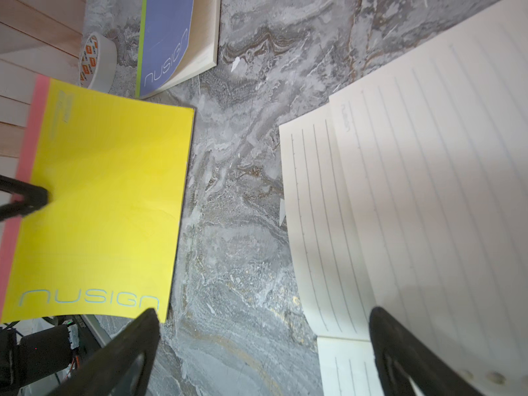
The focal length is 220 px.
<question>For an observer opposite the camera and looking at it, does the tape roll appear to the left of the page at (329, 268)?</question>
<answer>no</answer>
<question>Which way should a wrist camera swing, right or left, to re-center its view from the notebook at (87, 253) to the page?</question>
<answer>right</answer>
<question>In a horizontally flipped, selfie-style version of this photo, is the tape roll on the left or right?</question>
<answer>right</answer>
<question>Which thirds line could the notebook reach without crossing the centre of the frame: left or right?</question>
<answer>left</answer>
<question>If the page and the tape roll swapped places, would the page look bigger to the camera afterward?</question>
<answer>no</answer>
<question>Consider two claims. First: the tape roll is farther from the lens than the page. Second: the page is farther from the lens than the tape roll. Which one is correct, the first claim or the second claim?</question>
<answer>the first claim</answer>
